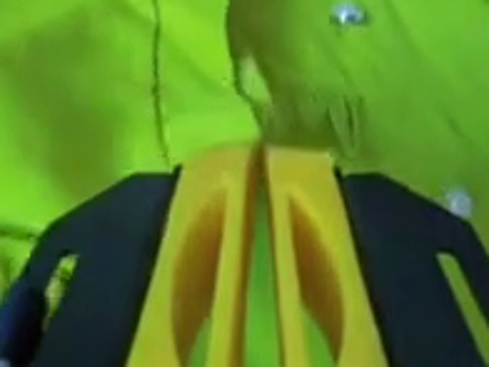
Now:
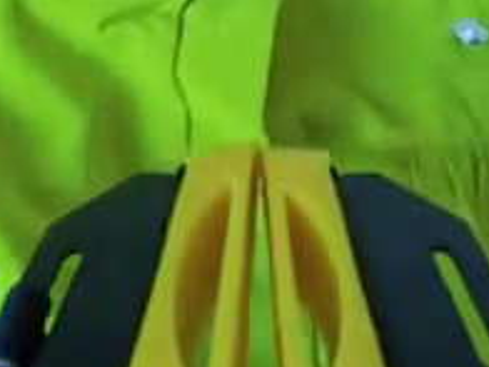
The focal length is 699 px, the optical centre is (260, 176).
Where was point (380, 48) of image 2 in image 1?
[268, 13]
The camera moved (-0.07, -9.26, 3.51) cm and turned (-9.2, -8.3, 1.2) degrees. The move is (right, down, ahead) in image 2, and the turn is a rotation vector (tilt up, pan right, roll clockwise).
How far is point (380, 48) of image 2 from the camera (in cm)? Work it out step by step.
Match in image 1: (268, 13)
Lens distortion: small
Without the rotation = (268, 13) rotated by (9.2, 8.3, -1.2) degrees = (369, -115)
Parallax in y = -115 - 48 = -163 px
Pixels from centre = -115 - 176 = -291 px
Depth = (focal length · move down - pixels from centre · move ahead) / parallax = (699 · (-9.26) - (-291) · 3.51) / (-163) = (-6472.74 - (-1021.41)) / (-163) = -5451.33 / (-163) = 33.4 cm
